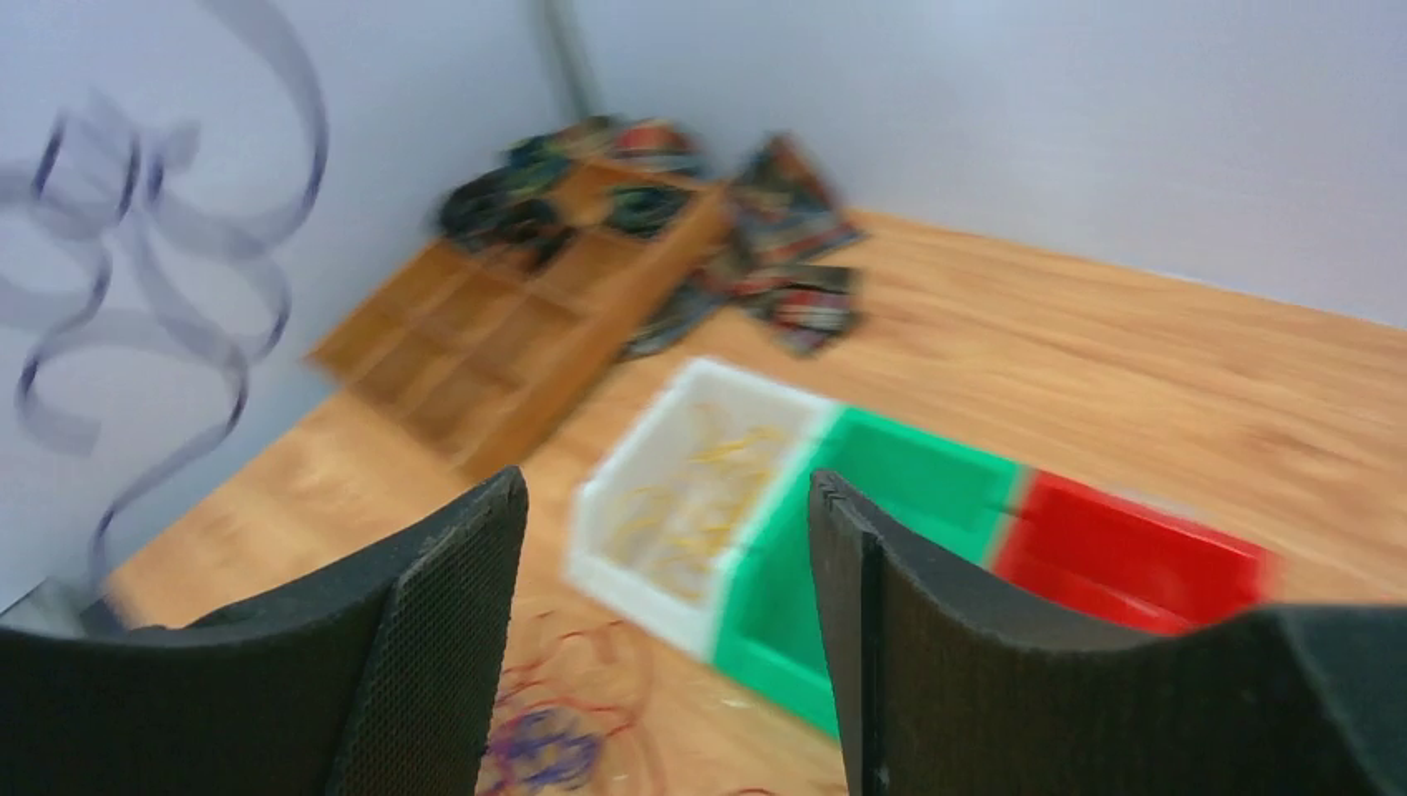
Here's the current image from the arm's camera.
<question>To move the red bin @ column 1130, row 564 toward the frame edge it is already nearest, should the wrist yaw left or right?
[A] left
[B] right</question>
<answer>[A] left</answer>
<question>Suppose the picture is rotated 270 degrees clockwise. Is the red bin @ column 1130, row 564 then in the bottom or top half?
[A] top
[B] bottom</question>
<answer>[A] top</answer>
